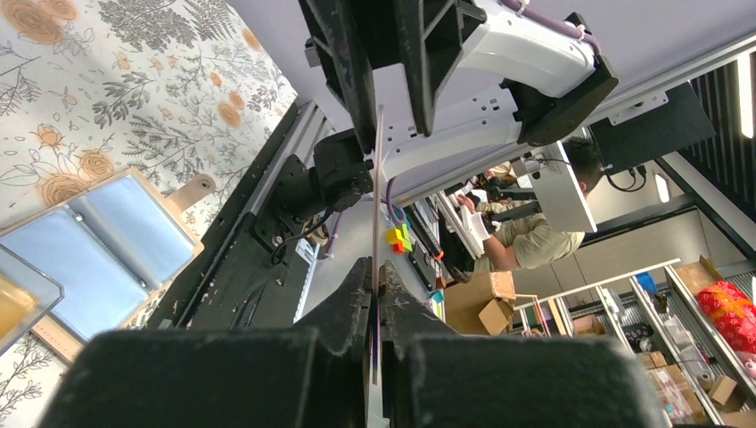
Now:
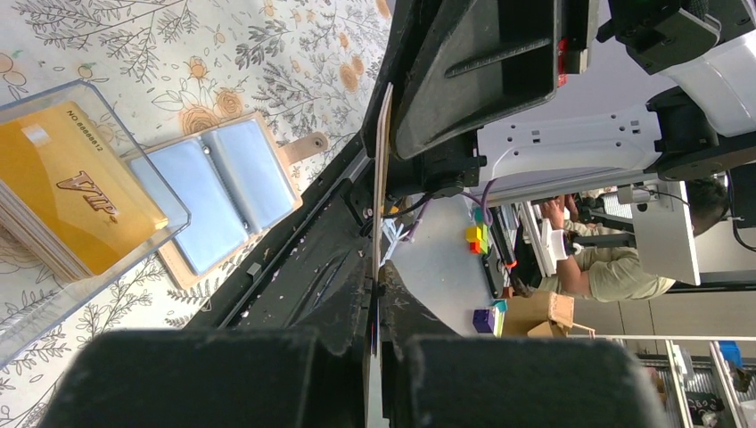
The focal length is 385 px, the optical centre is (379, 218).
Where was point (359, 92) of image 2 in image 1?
[244, 126]
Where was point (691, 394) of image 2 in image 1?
[626, 328]
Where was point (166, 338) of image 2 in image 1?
on the gripper
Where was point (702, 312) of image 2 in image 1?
[617, 254]
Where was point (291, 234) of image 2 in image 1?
[199, 280]
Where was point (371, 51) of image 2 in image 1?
[248, 84]
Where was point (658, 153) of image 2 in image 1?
[519, 123]
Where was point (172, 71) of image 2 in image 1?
[17, 144]
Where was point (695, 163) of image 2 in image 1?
[548, 125]
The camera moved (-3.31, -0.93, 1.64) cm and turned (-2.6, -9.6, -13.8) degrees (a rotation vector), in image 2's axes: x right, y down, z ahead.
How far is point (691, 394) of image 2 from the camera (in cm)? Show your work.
In image 1: (626, 328)
Lens distortion: small
Corrected for the turn = (626, 328) rotated by (2.6, 9.6, 13.8) degrees = (686, 392)
Disparity in x = 686 − 691 = -5 px, too small to triangulate
Estimated depth ≈ 335.6 cm
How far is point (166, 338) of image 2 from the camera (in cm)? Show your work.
In image 1: it moves with the camera, so can't triangulate
Estimated depth ≈ 3.4 cm
